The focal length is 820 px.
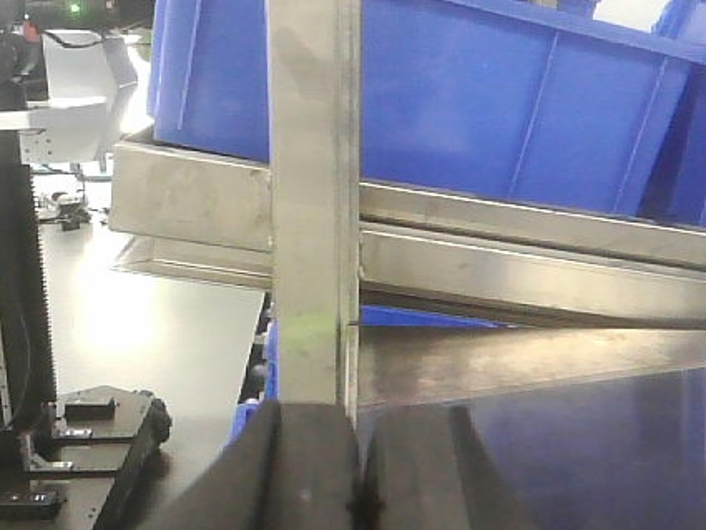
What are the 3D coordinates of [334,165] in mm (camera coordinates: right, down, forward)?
(-12, -68, 557)

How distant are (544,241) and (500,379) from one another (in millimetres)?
154

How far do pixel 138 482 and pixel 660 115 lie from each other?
1201 mm

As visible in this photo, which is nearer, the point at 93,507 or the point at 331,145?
the point at 331,145

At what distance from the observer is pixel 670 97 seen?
2.304 ft

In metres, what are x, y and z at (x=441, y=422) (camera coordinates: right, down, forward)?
(0.011, 0.021, 0.107)

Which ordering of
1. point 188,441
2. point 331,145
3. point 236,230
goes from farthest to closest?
point 188,441 → point 236,230 → point 331,145

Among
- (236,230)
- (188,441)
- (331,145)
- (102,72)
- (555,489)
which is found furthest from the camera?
(188,441)

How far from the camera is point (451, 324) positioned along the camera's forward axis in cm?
62.6

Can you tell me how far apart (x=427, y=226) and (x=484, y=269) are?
5.6 cm

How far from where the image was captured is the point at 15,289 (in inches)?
50.83

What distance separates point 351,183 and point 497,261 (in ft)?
0.409

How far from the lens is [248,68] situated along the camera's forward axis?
62.7 centimetres

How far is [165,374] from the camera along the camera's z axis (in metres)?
1.996

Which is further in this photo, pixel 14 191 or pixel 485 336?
pixel 14 191

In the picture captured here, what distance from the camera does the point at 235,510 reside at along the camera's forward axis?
8.5cm

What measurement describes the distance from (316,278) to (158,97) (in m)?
0.196

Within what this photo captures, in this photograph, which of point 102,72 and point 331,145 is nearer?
point 331,145

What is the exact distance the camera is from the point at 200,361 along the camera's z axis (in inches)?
81.88

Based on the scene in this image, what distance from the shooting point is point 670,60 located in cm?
69.0

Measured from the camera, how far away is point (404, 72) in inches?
25.98

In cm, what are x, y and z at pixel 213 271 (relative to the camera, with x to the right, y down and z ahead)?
(-10.8, 0.5, 63.6)

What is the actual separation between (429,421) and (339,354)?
49.1 centimetres
